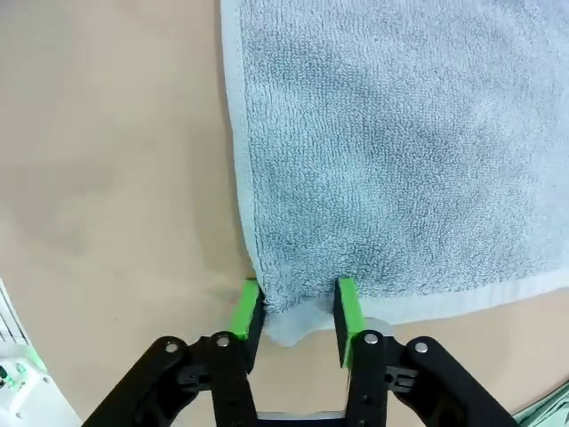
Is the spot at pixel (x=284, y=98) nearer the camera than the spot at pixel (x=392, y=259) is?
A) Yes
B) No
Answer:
A
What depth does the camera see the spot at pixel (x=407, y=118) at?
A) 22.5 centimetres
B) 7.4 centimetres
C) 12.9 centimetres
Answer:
C
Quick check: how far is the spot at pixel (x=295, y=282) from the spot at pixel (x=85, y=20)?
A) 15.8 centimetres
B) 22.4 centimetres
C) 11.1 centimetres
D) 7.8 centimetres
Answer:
A
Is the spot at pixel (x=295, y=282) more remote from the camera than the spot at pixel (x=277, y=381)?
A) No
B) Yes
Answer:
A
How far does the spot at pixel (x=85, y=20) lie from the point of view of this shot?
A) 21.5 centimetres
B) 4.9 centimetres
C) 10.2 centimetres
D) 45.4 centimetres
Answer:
C
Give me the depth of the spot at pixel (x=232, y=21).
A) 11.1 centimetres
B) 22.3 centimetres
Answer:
A
